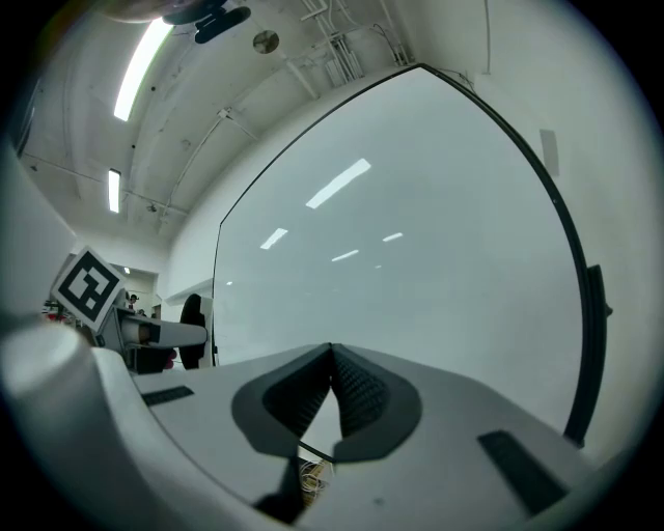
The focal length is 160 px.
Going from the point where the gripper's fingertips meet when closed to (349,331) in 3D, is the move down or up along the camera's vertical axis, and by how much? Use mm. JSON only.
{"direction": "down", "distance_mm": 45}

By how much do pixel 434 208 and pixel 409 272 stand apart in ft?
0.298

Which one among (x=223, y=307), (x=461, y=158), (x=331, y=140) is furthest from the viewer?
(x=223, y=307)

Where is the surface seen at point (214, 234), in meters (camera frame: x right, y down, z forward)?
(-1.171, -0.305, 1.304)

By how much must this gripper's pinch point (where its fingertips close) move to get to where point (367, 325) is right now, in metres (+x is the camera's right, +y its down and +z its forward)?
(0.055, 0.030, 0.103)

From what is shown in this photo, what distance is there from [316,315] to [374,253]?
0.472ft

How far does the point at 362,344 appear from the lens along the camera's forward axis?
20.8 cm

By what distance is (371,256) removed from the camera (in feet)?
0.732

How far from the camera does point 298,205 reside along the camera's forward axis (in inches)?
14.00

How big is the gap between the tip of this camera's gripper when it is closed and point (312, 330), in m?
0.174

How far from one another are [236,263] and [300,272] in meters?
0.391

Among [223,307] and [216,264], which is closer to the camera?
[223,307]

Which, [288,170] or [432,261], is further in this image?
[288,170]

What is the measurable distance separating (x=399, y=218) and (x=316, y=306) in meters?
0.196

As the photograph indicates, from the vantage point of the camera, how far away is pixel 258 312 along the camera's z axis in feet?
1.275

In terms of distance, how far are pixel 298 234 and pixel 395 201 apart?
21.0 cm

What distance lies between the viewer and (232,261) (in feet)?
1.893

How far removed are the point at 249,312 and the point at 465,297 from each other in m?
0.499

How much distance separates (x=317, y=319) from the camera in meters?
0.264

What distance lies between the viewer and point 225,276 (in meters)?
0.615

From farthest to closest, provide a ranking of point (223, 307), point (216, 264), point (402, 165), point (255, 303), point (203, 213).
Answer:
point (203, 213), point (216, 264), point (223, 307), point (255, 303), point (402, 165)

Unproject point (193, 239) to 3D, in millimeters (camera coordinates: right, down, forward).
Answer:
(-1876, -361, 1668)

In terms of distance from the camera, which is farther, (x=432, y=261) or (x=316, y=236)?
(x=316, y=236)

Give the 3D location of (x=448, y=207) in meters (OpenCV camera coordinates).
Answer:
(0.147, -0.074, 0.167)

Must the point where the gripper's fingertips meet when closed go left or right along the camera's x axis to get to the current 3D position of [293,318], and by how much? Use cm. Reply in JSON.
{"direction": "left", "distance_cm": 7.5}

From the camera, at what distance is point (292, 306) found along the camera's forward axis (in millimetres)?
309

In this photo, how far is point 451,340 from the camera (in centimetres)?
14.4
